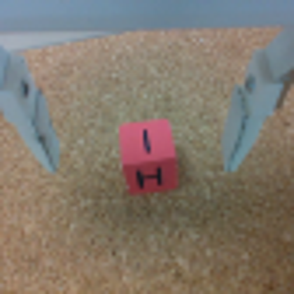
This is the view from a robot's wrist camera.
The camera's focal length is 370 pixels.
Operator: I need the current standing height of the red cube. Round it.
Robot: 0.04 m
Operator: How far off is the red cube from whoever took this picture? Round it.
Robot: 0.23 m
